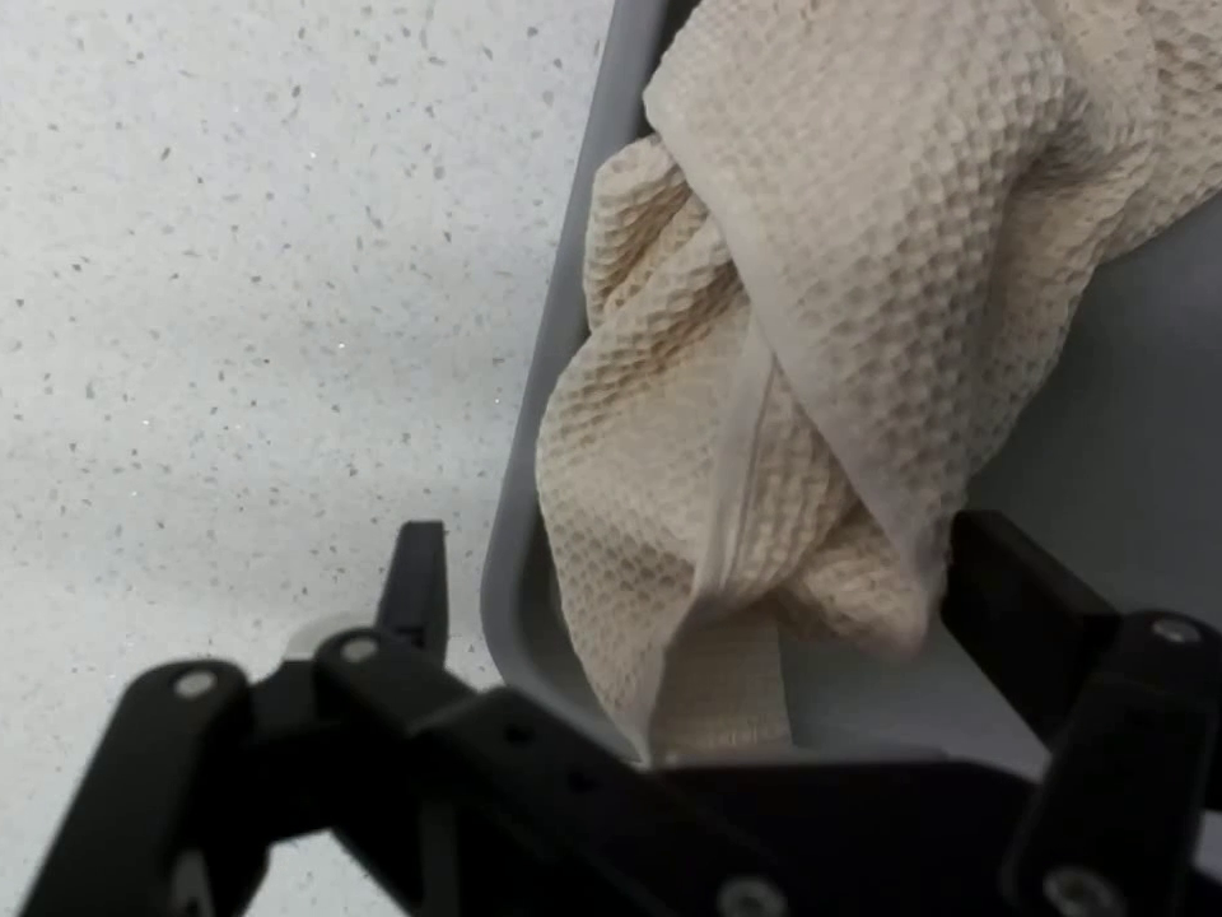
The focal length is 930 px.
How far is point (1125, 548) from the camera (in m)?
0.269
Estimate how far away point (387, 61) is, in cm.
23.5
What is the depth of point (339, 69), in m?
0.237
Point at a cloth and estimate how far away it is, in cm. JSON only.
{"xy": [870, 255], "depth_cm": 16.7}
